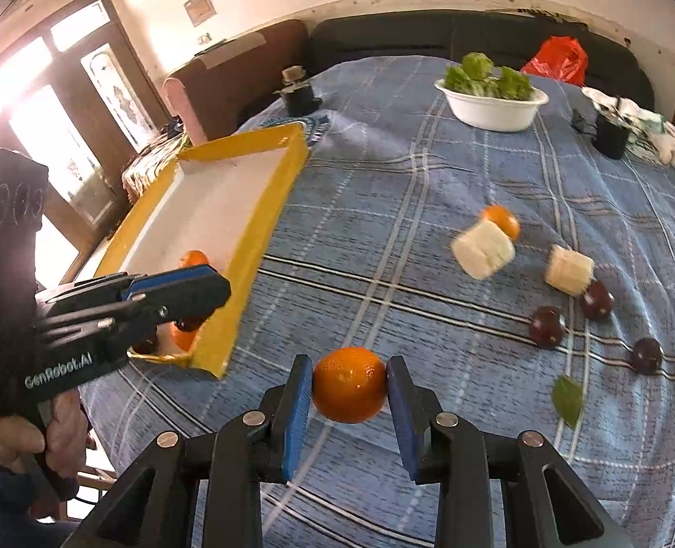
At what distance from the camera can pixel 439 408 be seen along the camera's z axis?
8.3 cm

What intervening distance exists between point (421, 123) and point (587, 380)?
1.170ft

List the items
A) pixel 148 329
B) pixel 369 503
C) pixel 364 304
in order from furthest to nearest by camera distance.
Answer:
pixel 364 304 > pixel 369 503 > pixel 148 329

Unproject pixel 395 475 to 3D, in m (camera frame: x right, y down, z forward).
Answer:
(0.033, 0.117, 0.138)

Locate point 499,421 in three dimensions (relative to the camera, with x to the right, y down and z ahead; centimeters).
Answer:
(9.8, 8.9, 14.1)

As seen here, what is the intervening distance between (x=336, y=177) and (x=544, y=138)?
0.28 meters

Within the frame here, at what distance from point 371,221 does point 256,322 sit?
13.6cm

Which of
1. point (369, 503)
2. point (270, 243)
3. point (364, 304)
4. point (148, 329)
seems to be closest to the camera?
point (148, 329)

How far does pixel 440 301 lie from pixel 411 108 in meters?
0.34

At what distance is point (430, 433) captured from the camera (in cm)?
7.3

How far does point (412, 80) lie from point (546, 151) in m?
0.33

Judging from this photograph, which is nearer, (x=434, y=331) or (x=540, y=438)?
(x=540, y=438)

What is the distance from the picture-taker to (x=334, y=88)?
50.9 centimetres

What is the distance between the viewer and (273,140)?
37.4 cm

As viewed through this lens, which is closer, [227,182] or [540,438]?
[540,438]

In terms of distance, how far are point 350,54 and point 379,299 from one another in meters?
1.64

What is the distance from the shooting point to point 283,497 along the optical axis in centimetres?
14.1

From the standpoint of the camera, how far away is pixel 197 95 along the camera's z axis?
1076mm

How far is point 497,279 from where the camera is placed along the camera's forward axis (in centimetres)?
19.9

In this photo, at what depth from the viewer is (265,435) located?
7.4 centimetres

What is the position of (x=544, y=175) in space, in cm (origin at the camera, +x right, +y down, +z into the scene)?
(22.3, -11.1, 24.5)

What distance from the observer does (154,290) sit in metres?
0.12

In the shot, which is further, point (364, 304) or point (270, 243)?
point (270, 243)
